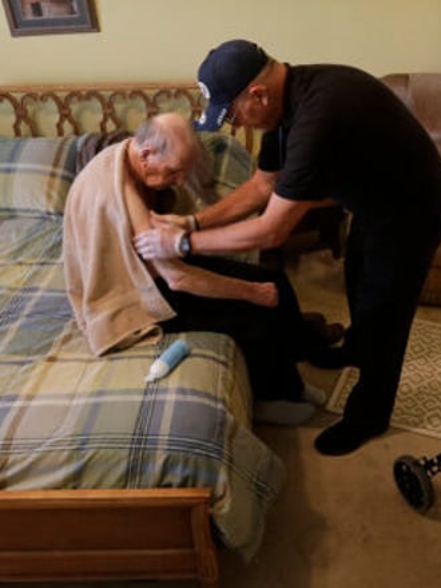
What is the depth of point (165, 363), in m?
1.58
